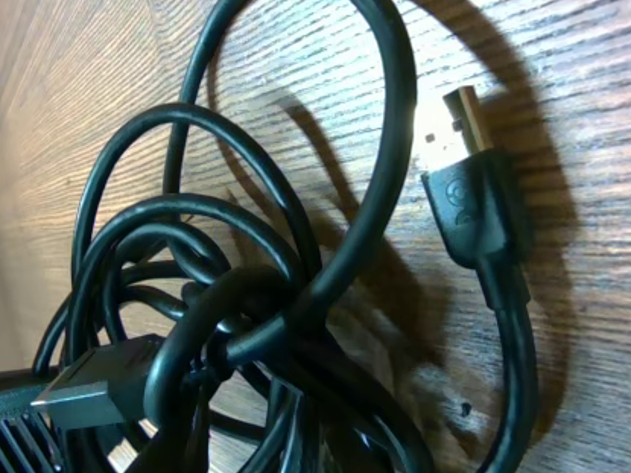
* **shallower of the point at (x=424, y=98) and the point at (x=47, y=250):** the point at (x=424, y=98)
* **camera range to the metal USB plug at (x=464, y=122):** 9.0 cm
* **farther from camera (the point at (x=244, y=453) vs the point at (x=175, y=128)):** the point at (x=244, y=453)
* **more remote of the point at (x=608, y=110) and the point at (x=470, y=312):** the point at (x=470, y=312)
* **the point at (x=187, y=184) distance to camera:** 18.9 cm
